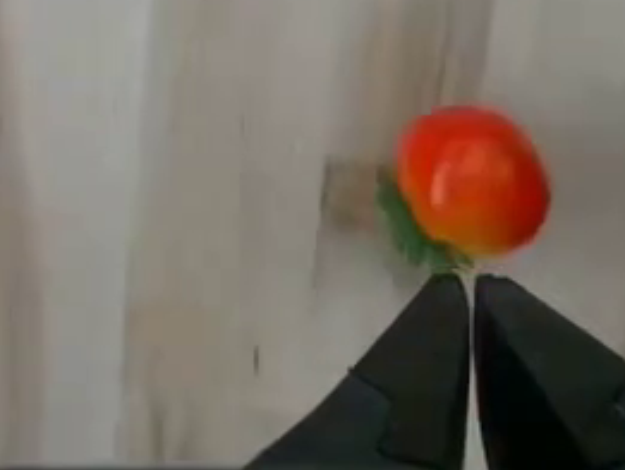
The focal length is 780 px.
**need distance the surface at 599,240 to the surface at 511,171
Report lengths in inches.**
Looks like 1.7 inches.

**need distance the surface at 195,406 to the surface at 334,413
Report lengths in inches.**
Looks like 5.3 inches.

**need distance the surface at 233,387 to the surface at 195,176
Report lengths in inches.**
Looks like 2.1 inches.

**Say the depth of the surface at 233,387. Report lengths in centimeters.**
Its depth is about 19.6 centimeters.

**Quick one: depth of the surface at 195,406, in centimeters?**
The camera is 19.8 centimeters from the surface at 195,406.

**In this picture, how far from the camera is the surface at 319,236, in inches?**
I'd estimate 7.4 inches.

